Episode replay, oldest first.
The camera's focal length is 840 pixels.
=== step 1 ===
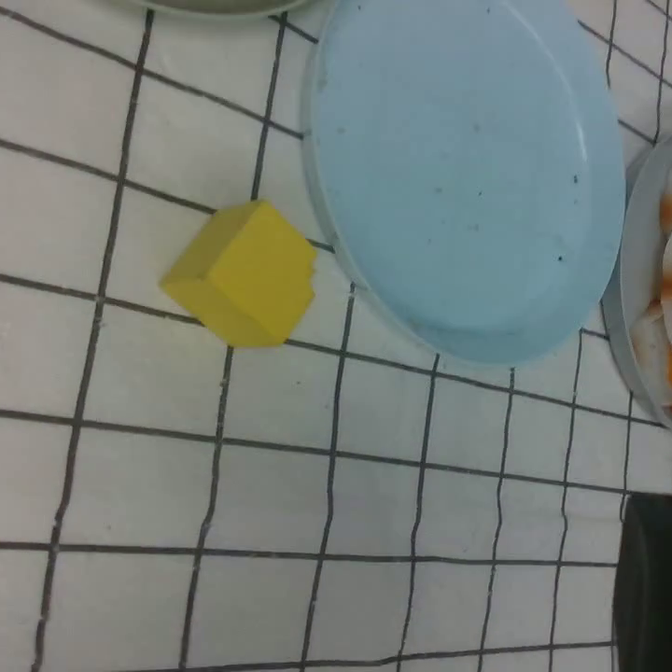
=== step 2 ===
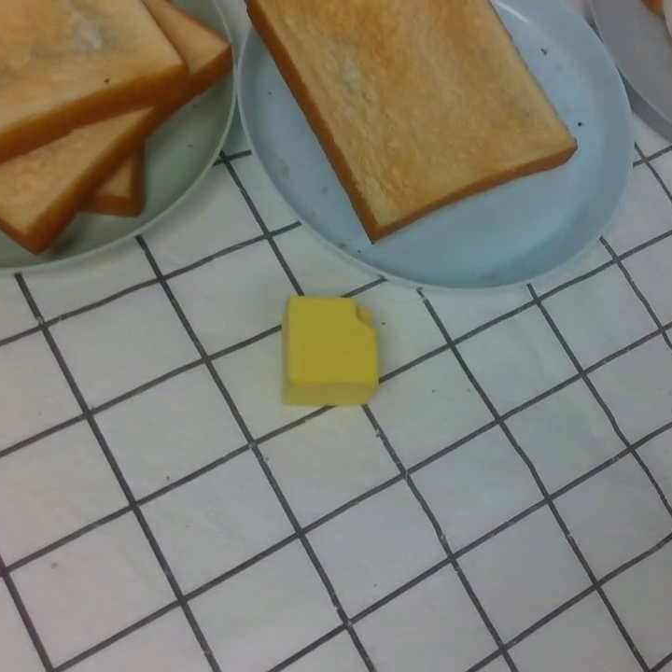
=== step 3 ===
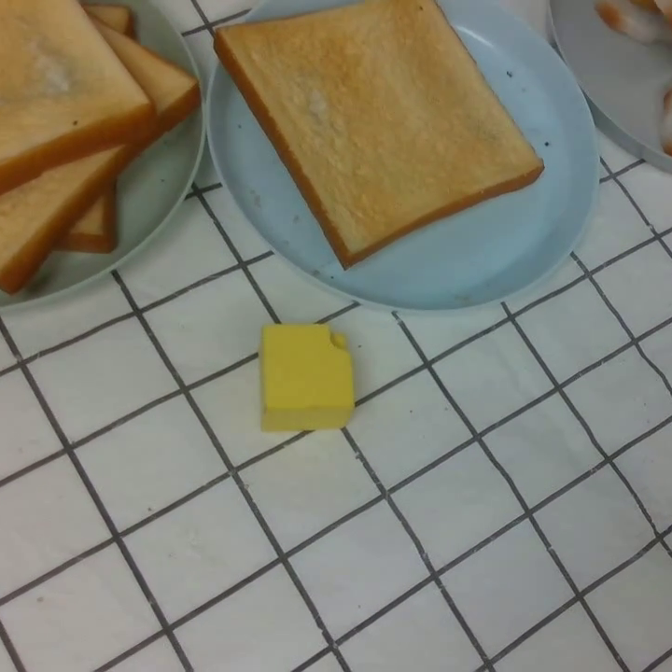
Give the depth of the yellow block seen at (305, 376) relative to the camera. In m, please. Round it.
0.32

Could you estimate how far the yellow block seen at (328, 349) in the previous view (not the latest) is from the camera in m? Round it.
0.32

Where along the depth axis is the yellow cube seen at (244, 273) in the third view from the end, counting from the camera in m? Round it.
0.27

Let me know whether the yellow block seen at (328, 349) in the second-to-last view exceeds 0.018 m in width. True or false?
True.

